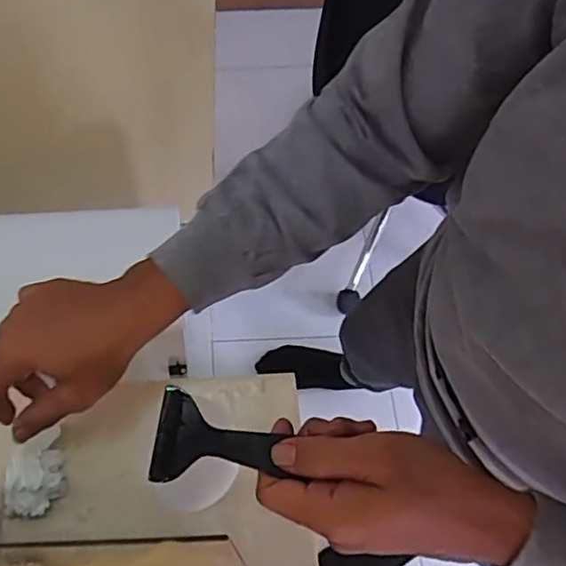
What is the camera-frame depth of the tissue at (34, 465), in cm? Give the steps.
Edge pixels: (42, 431), (42, 516)
True size across the view ≈ 7.0 cm
Apparent size = 516 − 431 = 85 px
Focal length ≈ 620 px
Depth = focal length × true size ÷ apparent size = 620 × 7.0 ÷ 85 = 51.1 cm
